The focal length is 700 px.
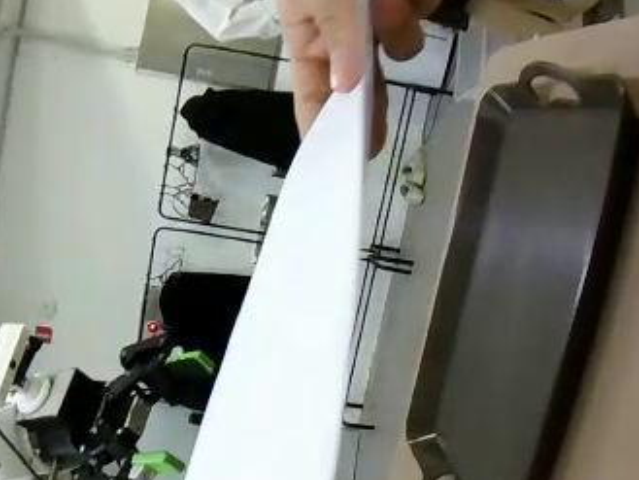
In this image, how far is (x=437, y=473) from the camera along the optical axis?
667 mm

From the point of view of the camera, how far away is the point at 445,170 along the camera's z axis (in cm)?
383.9

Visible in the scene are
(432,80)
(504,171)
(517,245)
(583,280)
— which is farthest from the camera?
(432,80)

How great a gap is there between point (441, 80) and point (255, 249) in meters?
1.520

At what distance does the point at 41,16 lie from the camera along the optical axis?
4070 millimetres

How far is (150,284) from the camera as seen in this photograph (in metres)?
4.327

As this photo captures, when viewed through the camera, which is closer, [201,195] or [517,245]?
[517,245]

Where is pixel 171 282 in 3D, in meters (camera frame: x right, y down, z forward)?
(-0.905, 0.257, 4.239)

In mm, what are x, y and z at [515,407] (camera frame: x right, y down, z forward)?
(164, 137, 558)

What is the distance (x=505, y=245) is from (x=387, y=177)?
12.379ft

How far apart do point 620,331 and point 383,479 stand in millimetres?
3721

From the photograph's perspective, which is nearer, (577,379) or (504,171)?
(577,379)

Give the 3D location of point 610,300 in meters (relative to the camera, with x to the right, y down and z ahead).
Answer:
(0.201, 0.039, 0.455)

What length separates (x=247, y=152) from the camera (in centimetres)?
390.9

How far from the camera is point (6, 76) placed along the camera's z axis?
3980mm

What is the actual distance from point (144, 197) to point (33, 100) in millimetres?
962

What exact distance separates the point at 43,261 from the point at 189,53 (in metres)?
1.608

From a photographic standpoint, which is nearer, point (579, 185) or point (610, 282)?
point (610, 282)

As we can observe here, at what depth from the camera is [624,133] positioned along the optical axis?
43.0cm

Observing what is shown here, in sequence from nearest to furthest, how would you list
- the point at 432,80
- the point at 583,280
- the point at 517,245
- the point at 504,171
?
the point at 583,280 → the point at 517,245 → the point at 504,171 → the point at 432,80

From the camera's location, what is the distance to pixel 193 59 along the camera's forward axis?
4122 mm

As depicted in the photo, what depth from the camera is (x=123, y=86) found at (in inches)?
163.58

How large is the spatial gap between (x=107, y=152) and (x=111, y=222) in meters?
0.439
